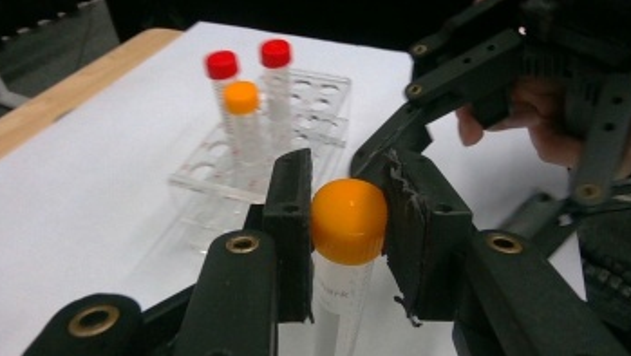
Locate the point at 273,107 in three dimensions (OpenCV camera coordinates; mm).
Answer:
(-30, -51, 282)

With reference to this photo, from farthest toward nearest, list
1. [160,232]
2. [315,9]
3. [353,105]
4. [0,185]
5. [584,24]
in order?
[315,9], [353,105], [0,185], [160,232], [584,24]

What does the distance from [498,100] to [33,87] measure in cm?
195.1

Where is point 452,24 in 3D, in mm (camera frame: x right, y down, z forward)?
(60, -68, 171)

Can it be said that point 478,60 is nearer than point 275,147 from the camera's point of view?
Yes

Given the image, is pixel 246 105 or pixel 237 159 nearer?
pixel 246 105

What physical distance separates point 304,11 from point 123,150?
789mm

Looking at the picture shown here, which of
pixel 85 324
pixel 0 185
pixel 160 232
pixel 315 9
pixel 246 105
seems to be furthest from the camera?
pixel 315 9

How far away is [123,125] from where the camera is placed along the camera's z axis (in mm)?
406

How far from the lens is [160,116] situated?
1.372 ft

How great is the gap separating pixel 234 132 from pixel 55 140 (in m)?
0.256

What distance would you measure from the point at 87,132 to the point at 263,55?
24.8 cm

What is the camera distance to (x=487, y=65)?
0.522 feet

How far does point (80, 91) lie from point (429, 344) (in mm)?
492

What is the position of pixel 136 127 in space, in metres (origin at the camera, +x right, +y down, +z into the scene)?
(-0.186, -0.053, 0.404)

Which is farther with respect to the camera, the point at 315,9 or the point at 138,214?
the point at 315,9

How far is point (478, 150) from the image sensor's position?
0.374 metres

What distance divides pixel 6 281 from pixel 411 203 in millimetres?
313

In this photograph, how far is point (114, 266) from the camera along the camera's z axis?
0.282 meters

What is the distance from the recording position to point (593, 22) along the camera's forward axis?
0.465ft

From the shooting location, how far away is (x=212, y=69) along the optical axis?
0.242 meters

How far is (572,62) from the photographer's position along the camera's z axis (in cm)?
15.0

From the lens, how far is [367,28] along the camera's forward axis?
0.957 metres
